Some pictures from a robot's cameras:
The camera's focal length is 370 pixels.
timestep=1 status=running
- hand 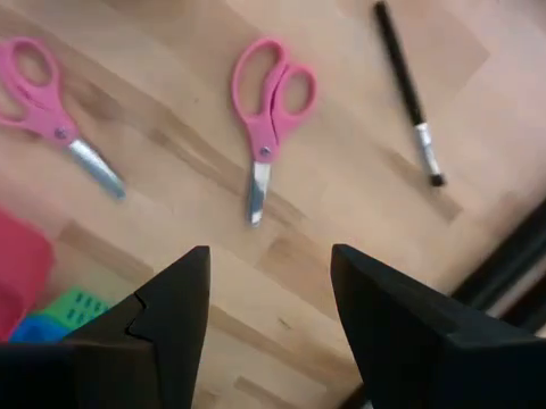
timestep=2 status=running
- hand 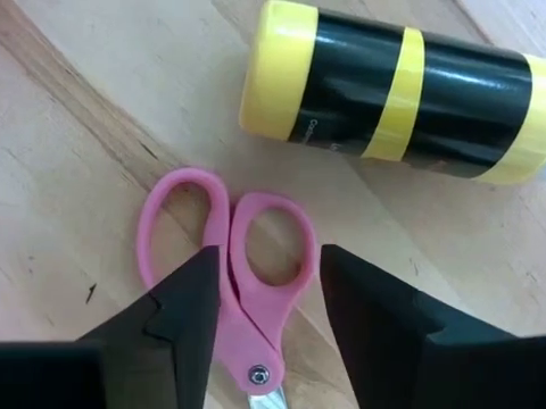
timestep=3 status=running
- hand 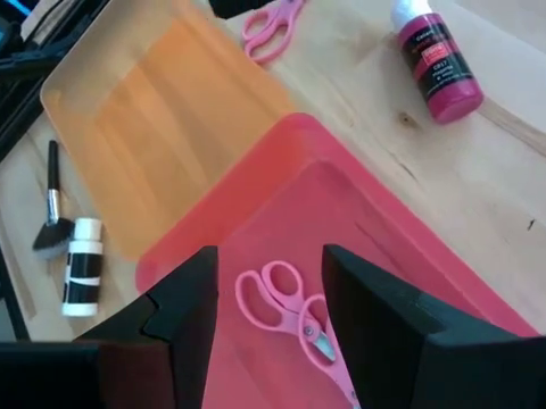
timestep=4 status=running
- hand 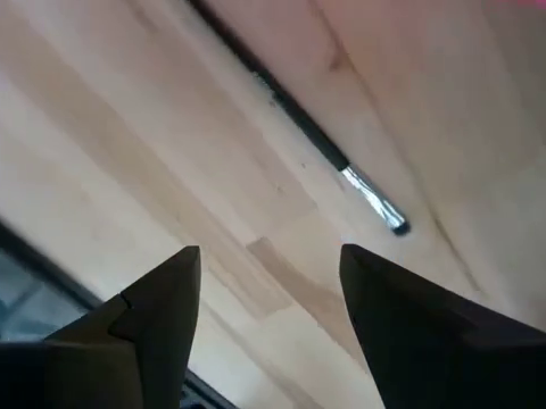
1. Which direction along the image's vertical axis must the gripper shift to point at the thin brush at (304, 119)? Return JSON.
{"answer": "up"}
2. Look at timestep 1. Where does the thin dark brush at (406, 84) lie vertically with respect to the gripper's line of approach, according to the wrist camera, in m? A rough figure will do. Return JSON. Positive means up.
{"up_m": 0.04}
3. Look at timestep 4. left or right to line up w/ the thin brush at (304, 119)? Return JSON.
{"answer": "right"}
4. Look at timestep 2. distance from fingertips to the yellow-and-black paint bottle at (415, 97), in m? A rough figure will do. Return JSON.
{"answer_m": 0.06}
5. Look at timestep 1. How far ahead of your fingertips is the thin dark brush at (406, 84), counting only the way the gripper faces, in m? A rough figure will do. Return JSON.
{"answer_m": 0.16}
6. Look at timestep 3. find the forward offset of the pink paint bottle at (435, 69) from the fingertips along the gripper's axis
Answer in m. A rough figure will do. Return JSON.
{"answer_m": 0.18}
